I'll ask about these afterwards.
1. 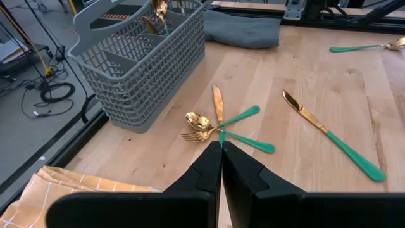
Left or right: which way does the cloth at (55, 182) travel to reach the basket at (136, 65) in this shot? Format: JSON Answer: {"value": "right"}
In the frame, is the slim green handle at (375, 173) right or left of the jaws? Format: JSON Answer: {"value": "right"}
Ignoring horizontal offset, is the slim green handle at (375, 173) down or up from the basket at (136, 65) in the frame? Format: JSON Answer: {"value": "down"}
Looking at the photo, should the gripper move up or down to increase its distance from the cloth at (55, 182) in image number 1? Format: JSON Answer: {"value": "up"}
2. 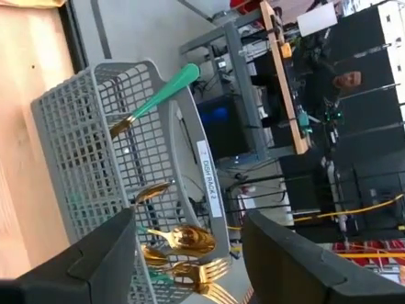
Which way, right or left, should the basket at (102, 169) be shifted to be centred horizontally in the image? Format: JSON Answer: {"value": "right"}
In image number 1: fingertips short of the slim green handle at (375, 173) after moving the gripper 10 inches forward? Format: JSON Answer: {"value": false}
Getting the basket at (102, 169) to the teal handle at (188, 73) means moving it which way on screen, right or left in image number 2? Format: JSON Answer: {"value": "right"}
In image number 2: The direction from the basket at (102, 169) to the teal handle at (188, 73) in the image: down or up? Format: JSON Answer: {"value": "up"}
